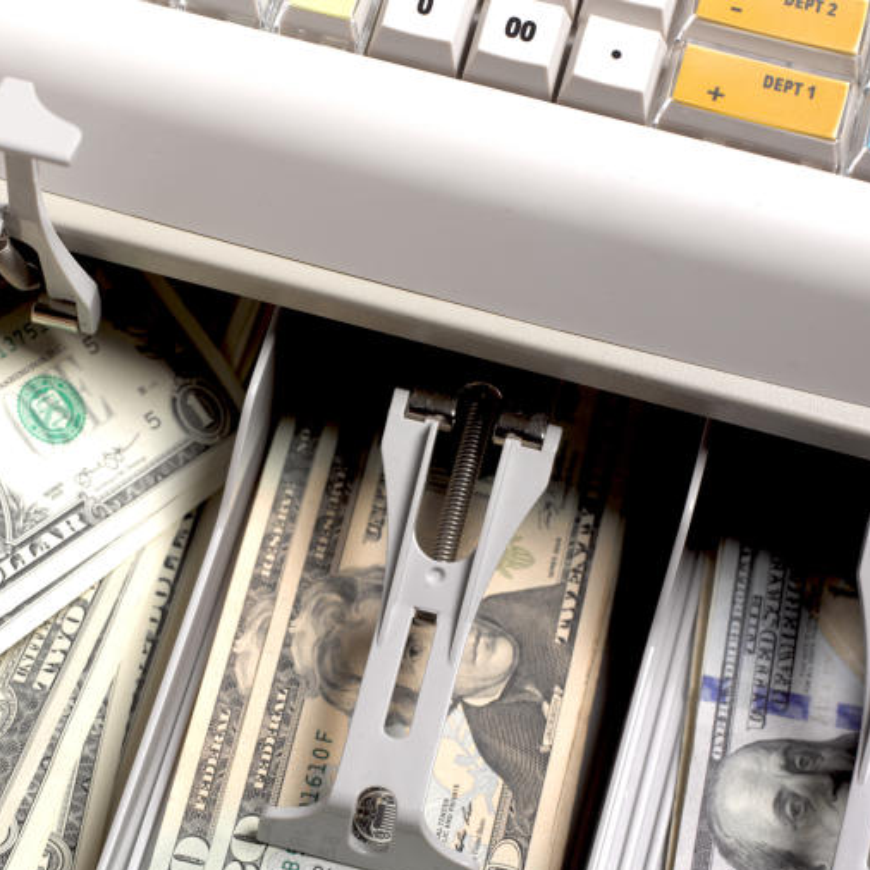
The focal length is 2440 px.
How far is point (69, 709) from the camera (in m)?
0.526
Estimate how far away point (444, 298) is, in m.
0.487
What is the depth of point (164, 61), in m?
0.474
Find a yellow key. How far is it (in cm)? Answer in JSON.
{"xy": [760, 91], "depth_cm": 46.9}
